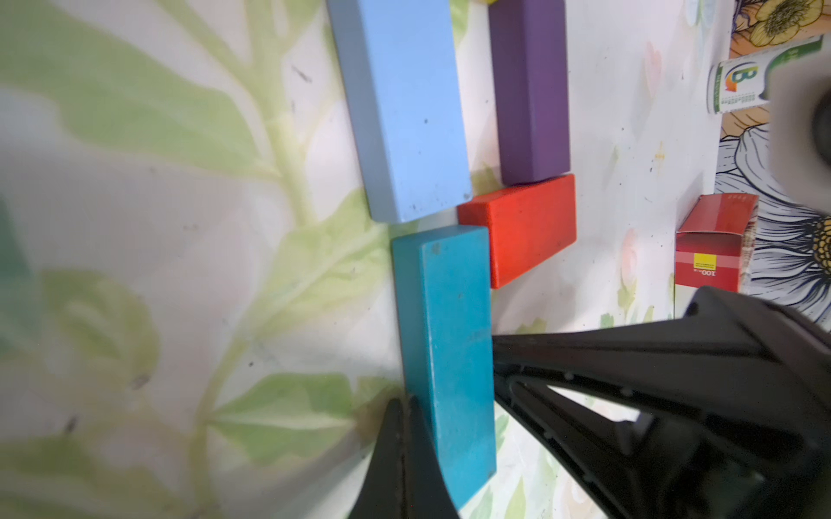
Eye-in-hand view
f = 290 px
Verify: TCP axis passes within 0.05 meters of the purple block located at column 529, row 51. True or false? false
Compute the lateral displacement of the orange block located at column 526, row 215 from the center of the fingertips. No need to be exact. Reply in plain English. The lateral move that lines the hand up with the orange block located at column 526, row 215 is 0.04 meters to the right.
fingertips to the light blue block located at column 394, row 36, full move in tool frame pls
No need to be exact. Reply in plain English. Measured from the fingertips in the gripper frame, the light blue block located at column 394, row 36 lies 0.00 meters to the left, 0.10 meters up and 0.02 meters forward.
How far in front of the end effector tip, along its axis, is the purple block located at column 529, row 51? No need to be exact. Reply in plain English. For the fingertips to be even with the purple block located at column 529, row 51, the arm must advance 0.06 meters.
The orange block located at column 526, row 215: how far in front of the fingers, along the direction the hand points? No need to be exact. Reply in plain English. Measured along the approach axis, the fingertips are short of the orange block located at column 526, row 215 by 0.04 meters.
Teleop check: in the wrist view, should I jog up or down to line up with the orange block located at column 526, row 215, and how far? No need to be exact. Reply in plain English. Relative to where the jaws point in the wrist view, the orange block located at column 526, row 215 is 0.05 meters up.
